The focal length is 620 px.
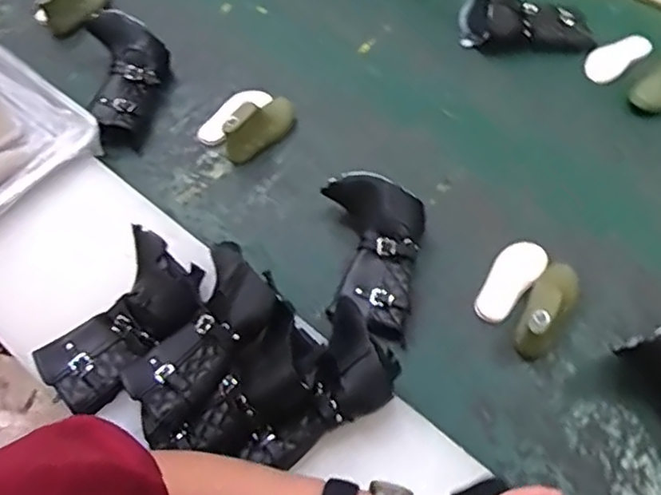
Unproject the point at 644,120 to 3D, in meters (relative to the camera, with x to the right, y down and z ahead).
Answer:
(0.484, -0.196, 0.955)

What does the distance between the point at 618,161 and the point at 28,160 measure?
2.760ft

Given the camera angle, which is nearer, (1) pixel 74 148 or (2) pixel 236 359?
(2) pixel 236 359

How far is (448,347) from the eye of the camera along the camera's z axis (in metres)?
0.794

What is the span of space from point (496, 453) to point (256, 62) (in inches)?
28.18

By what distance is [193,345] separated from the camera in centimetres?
66.1

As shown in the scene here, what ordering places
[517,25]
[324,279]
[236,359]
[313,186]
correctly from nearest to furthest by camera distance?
[236,359], [324,279], [313,186], [517,25]

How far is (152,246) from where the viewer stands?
0.691 meters

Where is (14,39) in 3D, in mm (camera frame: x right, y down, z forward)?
(-556, -366, 1092)

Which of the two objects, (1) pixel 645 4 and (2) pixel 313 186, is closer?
(2) pixel 313 186

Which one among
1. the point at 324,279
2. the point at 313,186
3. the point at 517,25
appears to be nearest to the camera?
the point at 324,279

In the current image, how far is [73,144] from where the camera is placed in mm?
843

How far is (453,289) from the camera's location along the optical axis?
0.826 meters

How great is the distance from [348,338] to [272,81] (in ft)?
1.750

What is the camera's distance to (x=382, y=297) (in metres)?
0.753

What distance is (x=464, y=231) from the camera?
0.855 metres

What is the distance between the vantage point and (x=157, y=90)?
97.9 centimetres

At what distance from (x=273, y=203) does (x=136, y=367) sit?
318mm

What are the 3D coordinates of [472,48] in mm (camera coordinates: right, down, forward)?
(240, -337, 1050)

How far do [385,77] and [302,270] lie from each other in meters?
0.411

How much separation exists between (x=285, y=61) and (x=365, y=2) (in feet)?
0.693

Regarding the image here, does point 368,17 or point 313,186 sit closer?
point 313,186

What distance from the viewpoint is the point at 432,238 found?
85.7 cm
